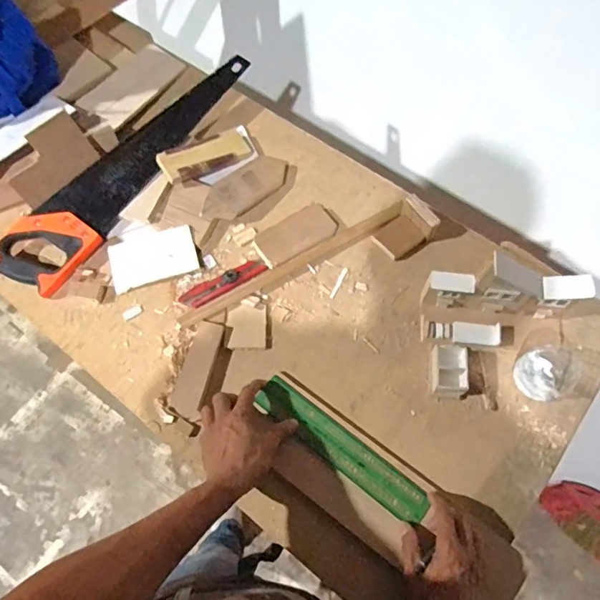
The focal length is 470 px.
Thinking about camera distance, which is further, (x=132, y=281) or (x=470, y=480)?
(x=132, y=281)

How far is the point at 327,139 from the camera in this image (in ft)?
3.916

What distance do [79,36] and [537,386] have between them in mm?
930

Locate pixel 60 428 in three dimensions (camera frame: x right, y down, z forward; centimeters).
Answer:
(-71.6, 38.4, 141.2)

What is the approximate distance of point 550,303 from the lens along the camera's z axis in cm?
64.5

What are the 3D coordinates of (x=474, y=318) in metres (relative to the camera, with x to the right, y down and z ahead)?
(0.252, 0.026, 0.684)

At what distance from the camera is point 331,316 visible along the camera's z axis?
68.9cm

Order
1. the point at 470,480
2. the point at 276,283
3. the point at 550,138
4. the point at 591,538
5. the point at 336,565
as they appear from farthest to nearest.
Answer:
the point at 591,538 → the point at 550,138 → the point at 276,283 → the point at 470,480 → the point at 336,565

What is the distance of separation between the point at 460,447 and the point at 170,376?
400 millimetres

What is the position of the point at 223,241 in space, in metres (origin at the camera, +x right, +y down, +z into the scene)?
(-0.119, -0.091, 0.735)

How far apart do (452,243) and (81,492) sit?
1.224 m

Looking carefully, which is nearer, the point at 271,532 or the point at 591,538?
the point at 271,532

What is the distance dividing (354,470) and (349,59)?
0.906m

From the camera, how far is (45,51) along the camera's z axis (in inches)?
29.10

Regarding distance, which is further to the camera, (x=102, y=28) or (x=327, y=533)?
(x=102, y=28)

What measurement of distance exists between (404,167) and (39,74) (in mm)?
755

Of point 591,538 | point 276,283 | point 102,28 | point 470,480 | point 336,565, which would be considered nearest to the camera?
point 336,565

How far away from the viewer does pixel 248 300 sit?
2.253ft

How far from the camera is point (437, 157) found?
1055 mm

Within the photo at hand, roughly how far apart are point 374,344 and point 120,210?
0.439 meters

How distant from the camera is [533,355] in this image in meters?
0.649

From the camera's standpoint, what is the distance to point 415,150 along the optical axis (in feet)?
3.539

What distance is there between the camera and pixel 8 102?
2.433ft
